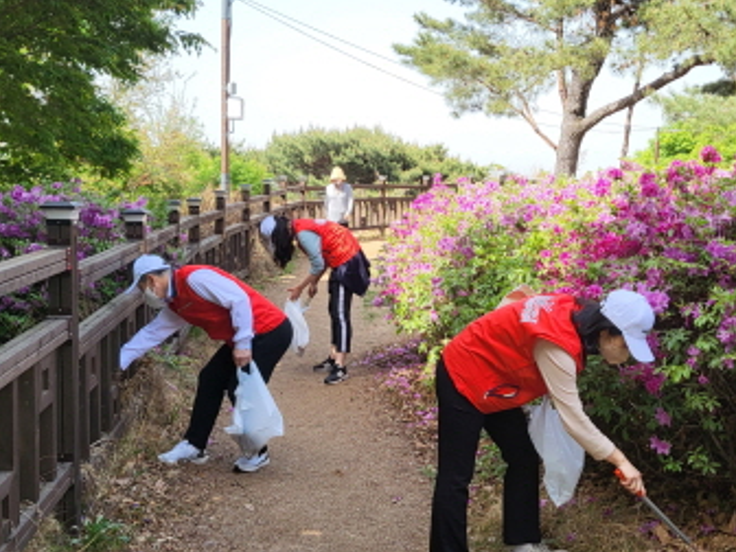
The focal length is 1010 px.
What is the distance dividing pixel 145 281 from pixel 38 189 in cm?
169

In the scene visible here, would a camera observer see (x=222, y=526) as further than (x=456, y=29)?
No

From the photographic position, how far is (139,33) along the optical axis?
14.5 meters

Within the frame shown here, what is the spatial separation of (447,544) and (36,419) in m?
1.77

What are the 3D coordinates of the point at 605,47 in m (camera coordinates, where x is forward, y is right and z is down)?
(24.38, 5.83, -5.62)

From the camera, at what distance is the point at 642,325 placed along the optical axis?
11.9ft

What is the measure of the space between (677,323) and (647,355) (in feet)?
3.09

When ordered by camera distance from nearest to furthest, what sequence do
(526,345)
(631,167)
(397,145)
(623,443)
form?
(526,345) < (623,443) < (631,167) < (397,145)

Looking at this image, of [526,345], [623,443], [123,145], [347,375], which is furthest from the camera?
[123,145]

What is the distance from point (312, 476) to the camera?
6.17 m

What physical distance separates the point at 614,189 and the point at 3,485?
3536mm

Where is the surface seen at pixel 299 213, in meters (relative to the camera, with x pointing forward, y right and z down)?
(21.24, -1.43, -1.30)

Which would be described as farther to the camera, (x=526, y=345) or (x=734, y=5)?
(x=734, y=5)

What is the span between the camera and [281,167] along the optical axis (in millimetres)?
39634

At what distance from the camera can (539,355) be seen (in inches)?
153

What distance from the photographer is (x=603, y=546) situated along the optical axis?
446cm

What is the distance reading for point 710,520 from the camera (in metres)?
4.60

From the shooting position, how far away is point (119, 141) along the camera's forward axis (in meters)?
15.1

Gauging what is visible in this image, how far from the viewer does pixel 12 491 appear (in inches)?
154

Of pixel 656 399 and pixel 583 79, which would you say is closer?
pixel 656 399

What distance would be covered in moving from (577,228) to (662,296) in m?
1.40

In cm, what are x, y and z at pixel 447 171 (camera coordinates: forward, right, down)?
(3698, 296, -383)

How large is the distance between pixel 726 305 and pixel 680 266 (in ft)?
1.15
